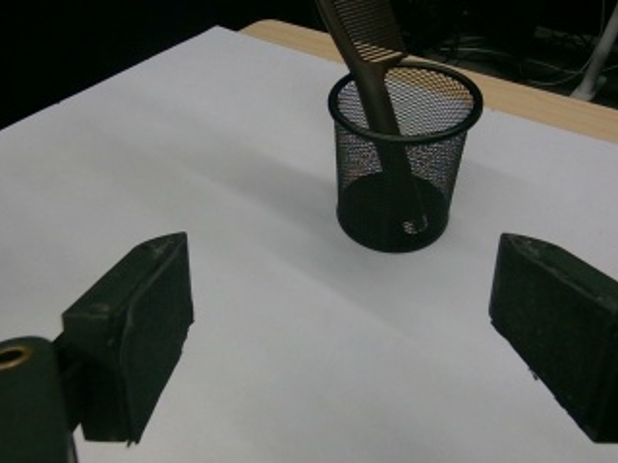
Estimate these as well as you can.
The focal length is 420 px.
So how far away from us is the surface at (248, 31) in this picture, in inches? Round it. 24 inches
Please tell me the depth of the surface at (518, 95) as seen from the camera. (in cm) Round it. 45 centimetres
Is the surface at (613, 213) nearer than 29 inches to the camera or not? yes
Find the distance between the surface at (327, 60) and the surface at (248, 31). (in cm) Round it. 18 centimetres
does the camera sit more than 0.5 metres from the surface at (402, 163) no
